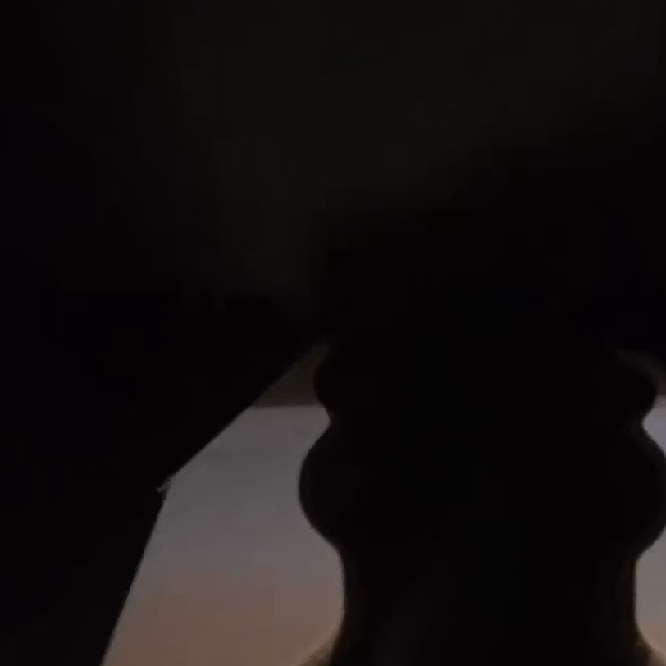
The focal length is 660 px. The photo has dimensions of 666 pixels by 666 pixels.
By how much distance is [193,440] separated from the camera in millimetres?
136

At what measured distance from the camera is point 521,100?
0.323 ft

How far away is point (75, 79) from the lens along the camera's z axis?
119 mm

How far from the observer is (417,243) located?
11.6 cm

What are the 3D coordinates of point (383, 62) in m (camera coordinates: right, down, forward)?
(0.009, -0.038, 0.101)

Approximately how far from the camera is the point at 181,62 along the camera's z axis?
0.365 feet

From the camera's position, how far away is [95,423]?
142 millimetres

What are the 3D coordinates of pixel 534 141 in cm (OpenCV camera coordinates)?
(3.2, -2.9, 10.1)

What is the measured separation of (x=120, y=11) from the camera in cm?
11.0

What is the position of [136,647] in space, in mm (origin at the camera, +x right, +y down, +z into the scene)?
(-20, 34, 74)

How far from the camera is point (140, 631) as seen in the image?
76mm

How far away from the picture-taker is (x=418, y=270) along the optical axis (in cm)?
11.9
